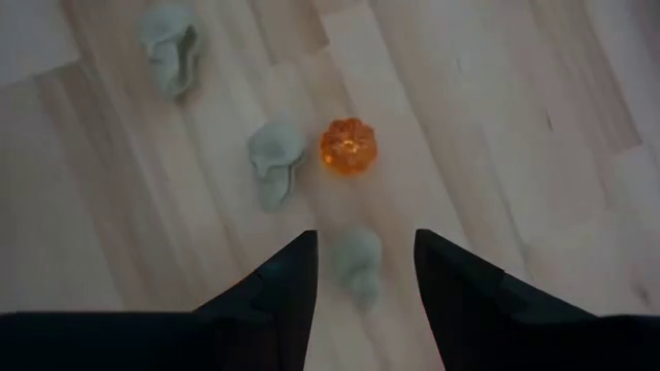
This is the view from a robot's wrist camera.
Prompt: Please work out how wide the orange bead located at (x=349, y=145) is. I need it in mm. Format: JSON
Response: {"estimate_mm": 22}

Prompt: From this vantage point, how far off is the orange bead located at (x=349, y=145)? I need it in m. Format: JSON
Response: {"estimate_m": 0.131}

